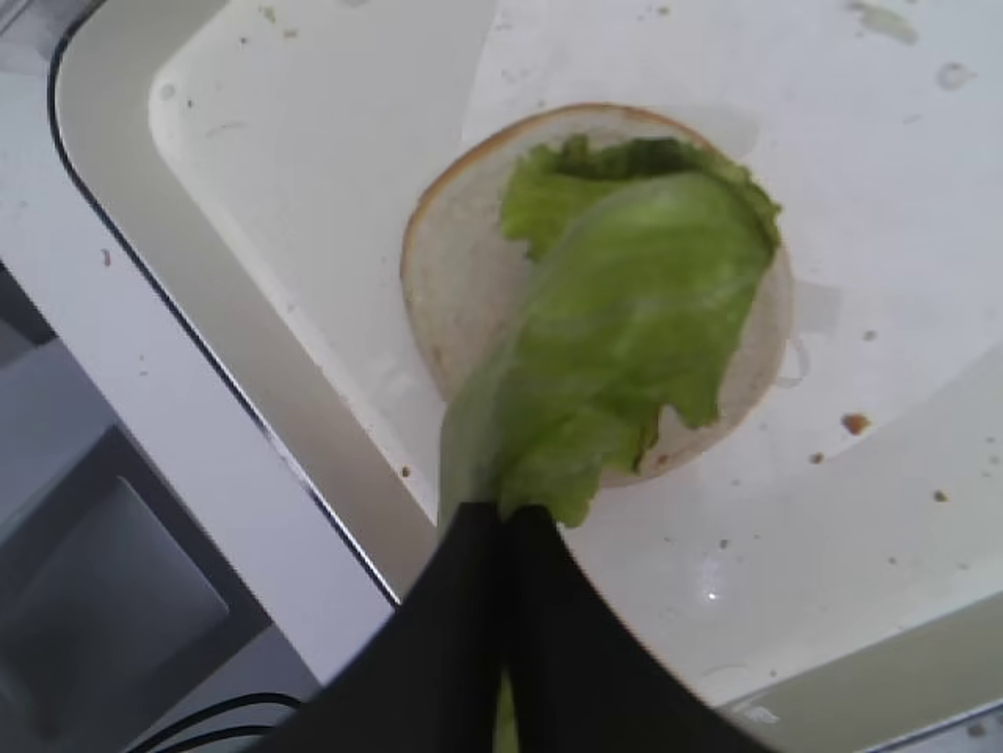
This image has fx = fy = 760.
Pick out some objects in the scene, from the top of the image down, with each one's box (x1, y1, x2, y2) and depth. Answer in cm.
white tray: [55, 0, 1003, 753], 20.4 cm
round bread slice: [401, 104, 793, 485], 19.0 cm

